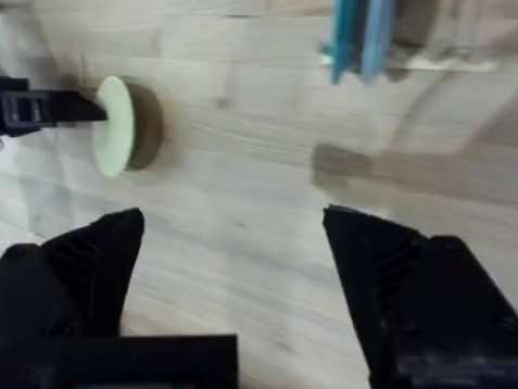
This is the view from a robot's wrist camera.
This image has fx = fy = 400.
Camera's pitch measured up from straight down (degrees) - 28 deg
